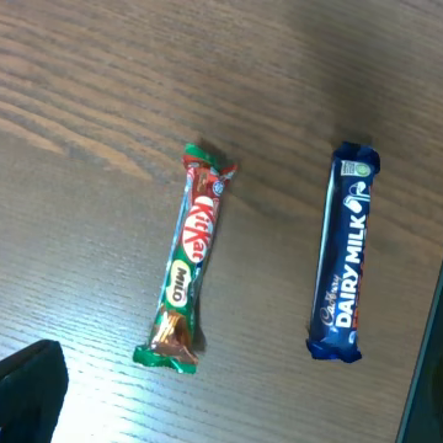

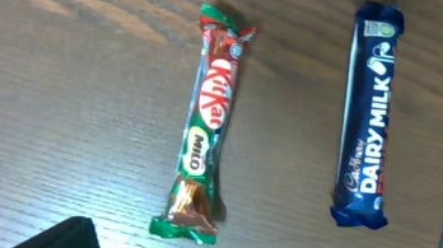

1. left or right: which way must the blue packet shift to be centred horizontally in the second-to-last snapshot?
left
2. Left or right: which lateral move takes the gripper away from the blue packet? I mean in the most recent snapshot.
left
